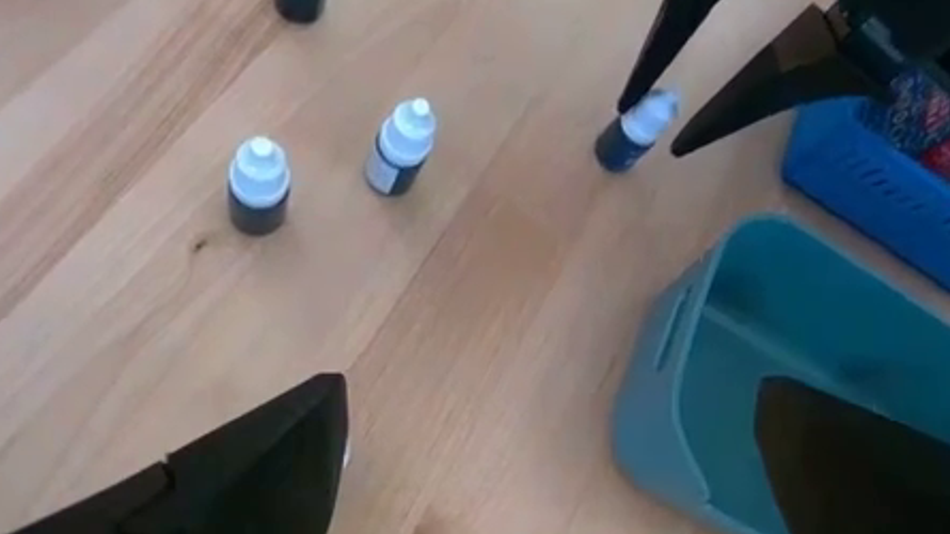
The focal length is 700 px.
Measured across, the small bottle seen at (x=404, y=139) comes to 0.7 in.
